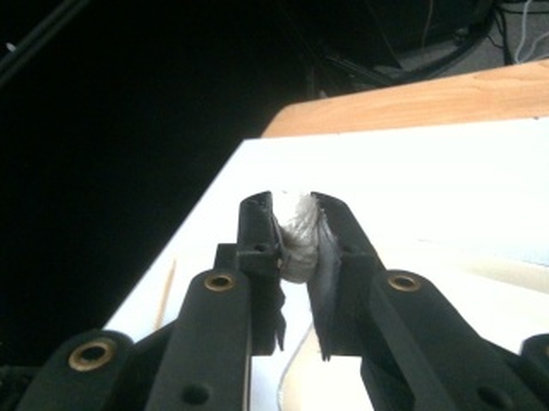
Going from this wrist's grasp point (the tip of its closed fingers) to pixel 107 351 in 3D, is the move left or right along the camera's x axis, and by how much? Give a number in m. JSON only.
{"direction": "left", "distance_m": 0.028}

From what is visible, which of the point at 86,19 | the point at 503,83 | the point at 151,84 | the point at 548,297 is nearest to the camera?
the point at 548,297

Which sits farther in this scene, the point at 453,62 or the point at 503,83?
the point at 453,62

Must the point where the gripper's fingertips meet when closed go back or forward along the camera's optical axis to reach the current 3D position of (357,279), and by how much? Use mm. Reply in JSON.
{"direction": "back", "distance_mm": 33}

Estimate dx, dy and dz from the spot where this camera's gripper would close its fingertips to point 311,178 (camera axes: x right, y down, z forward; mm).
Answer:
(39, -36, 312)

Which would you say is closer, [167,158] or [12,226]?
[12,226]

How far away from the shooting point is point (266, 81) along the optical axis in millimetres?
1320

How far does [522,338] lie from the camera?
0.208 metres

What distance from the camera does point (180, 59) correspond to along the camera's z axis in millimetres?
1118

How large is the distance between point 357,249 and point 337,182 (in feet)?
1.041

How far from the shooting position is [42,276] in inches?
37.22

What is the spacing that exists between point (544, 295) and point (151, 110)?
1060 mm

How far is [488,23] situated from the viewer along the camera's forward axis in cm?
138.8

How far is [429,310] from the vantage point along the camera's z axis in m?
0.063

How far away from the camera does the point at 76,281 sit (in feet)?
3.273

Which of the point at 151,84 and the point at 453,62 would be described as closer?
the point at 151,84

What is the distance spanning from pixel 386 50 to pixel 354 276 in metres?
1.467

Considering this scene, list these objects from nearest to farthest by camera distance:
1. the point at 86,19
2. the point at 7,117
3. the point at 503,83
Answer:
the point at 503,83 → the point at 7,117 → the point at 86,19

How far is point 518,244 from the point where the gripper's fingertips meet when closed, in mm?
199

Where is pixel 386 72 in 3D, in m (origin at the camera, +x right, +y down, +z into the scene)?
(0.426, -0.507, 1.444)

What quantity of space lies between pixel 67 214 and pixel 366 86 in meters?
1.137

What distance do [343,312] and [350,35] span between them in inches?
58.18

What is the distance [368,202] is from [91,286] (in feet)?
3.069

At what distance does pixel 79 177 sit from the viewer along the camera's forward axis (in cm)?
97.8

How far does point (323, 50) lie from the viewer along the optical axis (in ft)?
4.604

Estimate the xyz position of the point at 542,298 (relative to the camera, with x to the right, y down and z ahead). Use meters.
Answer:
(0.147, 0.052, 0.213)

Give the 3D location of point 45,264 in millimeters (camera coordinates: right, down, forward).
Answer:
(-605, 156, 946)
